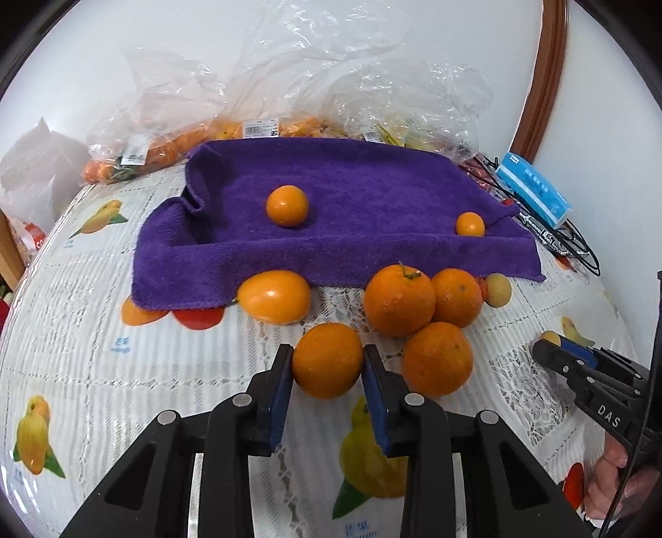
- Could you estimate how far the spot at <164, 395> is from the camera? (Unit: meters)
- 0.109 m.
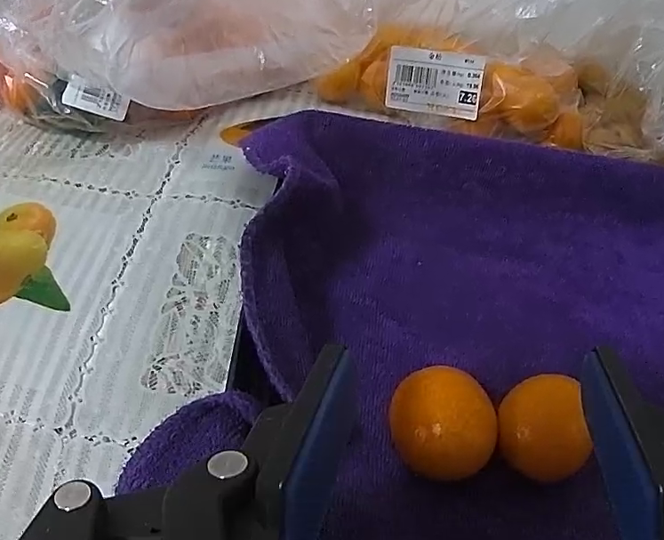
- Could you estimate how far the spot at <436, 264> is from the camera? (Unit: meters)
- 0.228 m.
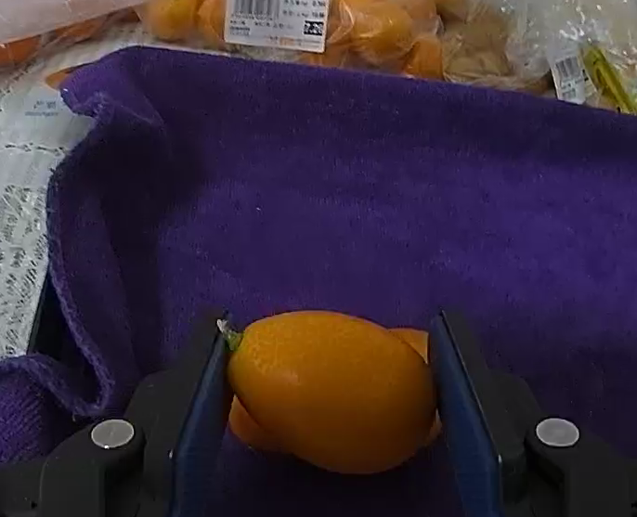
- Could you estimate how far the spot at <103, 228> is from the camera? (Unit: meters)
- 0.162 m.
